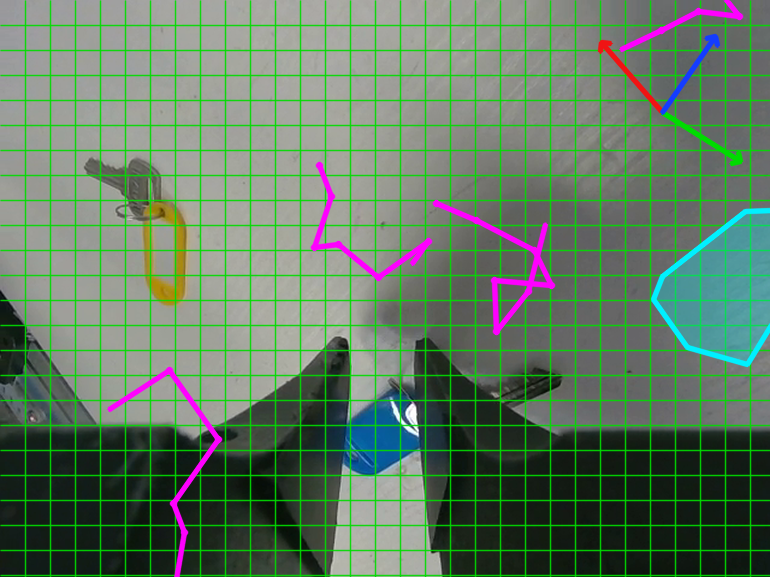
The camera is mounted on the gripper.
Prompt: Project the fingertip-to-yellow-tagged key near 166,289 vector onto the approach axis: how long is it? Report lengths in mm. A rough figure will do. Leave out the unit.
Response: 55

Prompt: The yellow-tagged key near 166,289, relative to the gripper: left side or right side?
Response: left

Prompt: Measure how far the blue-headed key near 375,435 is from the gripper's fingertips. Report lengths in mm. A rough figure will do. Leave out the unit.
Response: 41

